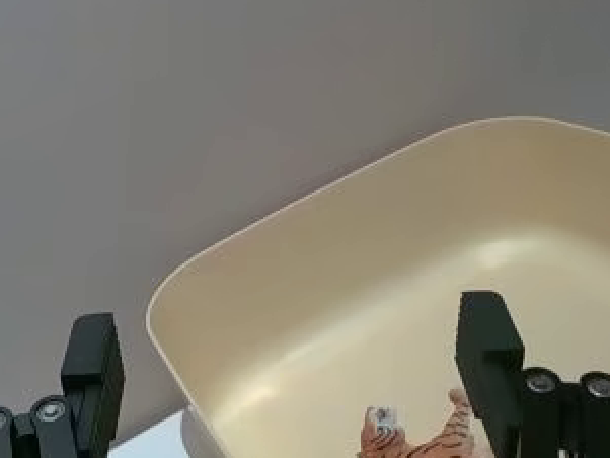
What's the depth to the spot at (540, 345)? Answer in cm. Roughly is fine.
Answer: 39cm
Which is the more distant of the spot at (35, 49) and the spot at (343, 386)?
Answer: The spot at (343, 386)
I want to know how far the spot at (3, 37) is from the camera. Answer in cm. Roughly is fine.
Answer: 33cm
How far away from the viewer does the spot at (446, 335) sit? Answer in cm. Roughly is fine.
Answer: 41cm
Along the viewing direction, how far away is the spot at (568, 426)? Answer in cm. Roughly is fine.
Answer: 16cm
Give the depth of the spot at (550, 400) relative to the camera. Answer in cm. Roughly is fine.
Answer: 16cm
